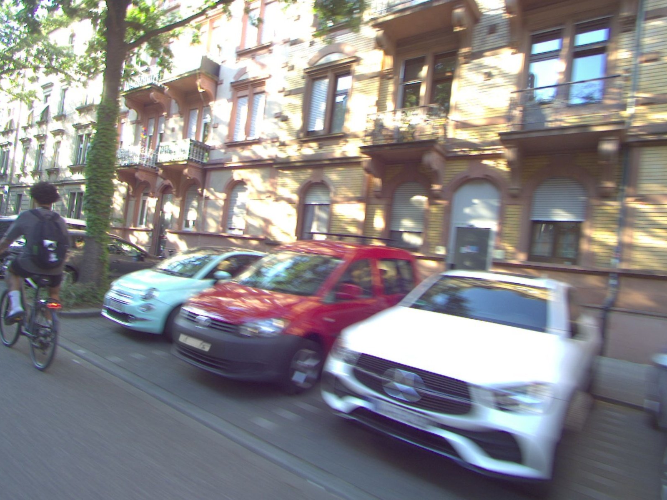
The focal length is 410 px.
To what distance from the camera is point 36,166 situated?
95.6ft

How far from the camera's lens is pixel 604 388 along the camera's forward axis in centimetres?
611

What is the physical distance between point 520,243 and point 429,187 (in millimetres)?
2856

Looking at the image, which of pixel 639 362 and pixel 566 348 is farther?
pixel 639 362

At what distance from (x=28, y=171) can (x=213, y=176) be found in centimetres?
2169

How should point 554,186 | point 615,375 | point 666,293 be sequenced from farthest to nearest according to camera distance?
point 554,186
point 666,293
point 615,375

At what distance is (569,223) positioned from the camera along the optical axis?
33.4ft

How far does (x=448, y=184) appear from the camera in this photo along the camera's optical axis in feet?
37.5

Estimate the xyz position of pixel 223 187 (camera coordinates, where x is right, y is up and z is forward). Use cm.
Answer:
(-450, 244, 1662)

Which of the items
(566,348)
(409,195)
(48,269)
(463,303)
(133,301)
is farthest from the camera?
(409,195)

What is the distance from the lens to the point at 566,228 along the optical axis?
10.2 metres

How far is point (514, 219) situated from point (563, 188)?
1269 millimetres

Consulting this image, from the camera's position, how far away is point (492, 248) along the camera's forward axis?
10816 millimetres

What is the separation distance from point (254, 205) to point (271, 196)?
89cm

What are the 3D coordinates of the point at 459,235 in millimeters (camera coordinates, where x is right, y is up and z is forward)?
(3441, 373, 11469)

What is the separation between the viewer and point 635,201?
895cm

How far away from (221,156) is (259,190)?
9.37 feet

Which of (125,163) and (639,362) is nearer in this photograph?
(639,362)

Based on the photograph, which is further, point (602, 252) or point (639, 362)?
point (602, 252)

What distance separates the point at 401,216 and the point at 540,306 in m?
7.82

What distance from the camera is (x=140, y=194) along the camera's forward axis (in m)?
20.8

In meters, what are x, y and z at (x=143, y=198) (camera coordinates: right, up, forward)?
(-9.77, 2.57, 20.75)

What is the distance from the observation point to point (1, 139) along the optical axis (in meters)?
33.1
